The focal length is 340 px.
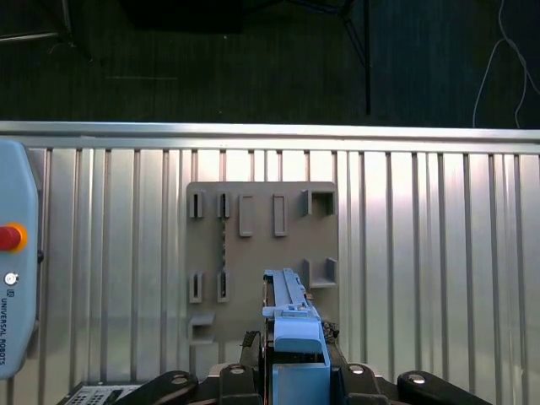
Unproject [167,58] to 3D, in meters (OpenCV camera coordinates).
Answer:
(-0.389, -0.570, 1.276)

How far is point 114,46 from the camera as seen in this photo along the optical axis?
1.264m

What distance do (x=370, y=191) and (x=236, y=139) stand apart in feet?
0.672

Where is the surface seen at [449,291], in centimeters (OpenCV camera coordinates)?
(26.1, 12.2, 48.0)

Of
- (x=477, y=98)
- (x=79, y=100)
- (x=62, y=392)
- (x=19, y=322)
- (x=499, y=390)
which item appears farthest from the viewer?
(x=477, y=98)

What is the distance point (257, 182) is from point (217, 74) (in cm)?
97.1

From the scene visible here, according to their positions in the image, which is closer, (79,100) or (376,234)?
(376,234)

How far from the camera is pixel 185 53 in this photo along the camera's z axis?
4.203ft

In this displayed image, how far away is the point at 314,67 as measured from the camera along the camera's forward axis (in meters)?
1.313

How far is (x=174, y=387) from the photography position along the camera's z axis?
3.91 inches

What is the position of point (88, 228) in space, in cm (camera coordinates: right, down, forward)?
(-24.6, 2.9, 45.2)

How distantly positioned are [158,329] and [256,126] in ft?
1.014

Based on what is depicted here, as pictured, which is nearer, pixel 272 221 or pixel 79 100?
pixel 272 221

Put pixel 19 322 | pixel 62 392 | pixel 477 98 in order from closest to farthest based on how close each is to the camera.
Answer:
pixel 19 322
pixel 62 392
pixel 477 98

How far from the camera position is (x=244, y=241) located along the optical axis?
0.453 metres

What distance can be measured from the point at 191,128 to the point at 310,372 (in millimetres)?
405

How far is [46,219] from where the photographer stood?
1.475 ft

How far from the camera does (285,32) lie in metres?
1.312

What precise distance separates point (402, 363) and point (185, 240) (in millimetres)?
351

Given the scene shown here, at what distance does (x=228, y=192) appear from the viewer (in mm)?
436

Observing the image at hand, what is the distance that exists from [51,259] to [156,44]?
109.1 cm

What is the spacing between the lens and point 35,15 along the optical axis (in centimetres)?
123.4

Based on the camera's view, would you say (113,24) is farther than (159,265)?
Yes
